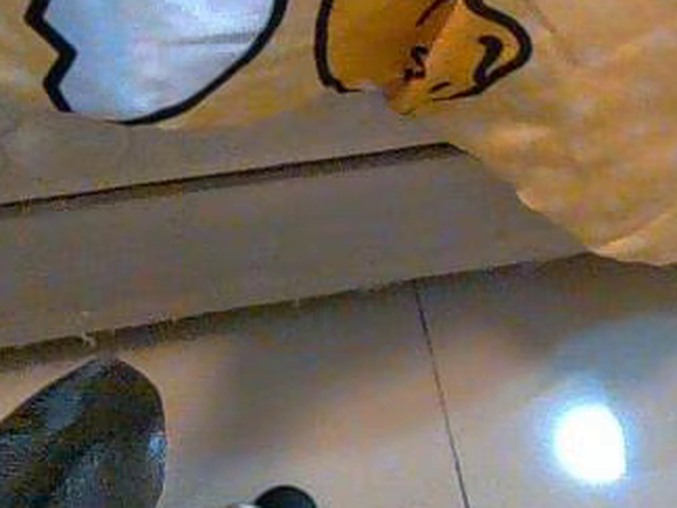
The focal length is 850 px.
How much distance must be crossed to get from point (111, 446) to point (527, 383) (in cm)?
66.7

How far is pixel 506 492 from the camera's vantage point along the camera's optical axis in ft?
2.255

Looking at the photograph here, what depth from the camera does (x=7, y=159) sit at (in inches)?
17.48

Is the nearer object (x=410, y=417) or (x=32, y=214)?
(x=32, y=214)

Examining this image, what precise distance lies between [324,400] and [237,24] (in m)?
0.426

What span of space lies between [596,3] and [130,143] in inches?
9.50

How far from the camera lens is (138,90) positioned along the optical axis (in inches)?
13.25

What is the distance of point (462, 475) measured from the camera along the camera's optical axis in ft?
2.257

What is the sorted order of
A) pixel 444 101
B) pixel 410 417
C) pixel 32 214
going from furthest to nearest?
pixel 410 417 → pixel 32 214 → pixel 444 101

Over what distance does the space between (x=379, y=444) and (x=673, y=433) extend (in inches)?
10.15

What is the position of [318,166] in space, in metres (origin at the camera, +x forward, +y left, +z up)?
(0.508, 0.011, 0.050)

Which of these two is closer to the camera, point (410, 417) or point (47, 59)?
point (47, 59)

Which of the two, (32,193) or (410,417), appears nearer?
(32,193)

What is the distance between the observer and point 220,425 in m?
0.690

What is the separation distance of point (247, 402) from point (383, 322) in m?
0.132

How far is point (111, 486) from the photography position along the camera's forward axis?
0.083 metres

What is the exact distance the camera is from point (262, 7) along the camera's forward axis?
32.7 centimetres

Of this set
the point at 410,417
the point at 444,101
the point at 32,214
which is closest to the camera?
the point at 444,101

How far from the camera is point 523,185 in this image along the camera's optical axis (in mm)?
449

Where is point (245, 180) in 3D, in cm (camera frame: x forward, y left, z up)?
(50.9, 5.4, 4.2)

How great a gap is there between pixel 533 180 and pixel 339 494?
33.8 centimetres

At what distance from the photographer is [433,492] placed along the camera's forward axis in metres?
0.678

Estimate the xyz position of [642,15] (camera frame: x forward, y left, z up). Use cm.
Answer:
(33.4, -11.9, 9.2)
